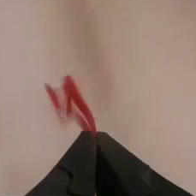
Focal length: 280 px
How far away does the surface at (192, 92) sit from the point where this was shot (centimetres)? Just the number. 23.0
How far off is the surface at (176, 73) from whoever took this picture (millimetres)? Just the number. 232
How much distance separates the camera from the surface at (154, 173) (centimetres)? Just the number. 7.3
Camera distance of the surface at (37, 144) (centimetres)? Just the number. 19.2
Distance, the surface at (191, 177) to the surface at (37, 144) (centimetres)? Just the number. 11.4
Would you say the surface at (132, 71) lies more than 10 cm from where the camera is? yes
